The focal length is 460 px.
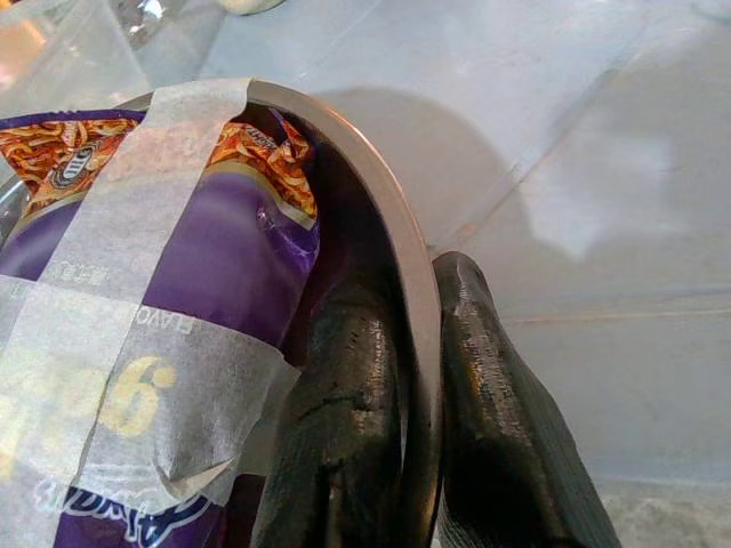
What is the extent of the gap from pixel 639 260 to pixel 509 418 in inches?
2.43

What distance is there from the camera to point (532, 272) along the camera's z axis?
10.9cm

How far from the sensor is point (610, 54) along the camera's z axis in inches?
5.04

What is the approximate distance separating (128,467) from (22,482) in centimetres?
2.1

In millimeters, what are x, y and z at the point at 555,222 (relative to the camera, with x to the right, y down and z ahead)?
(46, -11, 112)

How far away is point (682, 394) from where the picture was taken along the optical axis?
0.086 metres

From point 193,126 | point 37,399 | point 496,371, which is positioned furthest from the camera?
point 193,126

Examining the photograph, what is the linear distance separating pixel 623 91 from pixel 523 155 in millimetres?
30

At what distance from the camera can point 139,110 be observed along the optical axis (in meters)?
0.126

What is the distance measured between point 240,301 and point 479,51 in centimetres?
11.2

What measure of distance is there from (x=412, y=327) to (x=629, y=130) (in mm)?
83

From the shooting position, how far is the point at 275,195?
0.355 ft

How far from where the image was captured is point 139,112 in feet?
0.409

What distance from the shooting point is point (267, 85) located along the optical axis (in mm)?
121

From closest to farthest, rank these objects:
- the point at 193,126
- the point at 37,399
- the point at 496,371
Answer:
1. the point at 496,371
2. the point at 37,399
3. the point at 193,126

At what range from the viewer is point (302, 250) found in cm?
10.8

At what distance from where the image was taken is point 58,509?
81 millimetres

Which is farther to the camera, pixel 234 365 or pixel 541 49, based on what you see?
pixel 541 49

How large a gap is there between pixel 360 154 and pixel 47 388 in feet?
0.259

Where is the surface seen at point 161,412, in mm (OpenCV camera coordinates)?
(-37, 26, 83)

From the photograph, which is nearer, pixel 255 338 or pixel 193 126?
pixel 255 338

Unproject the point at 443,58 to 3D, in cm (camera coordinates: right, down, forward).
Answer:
(2.6, -7.0, 15.4)
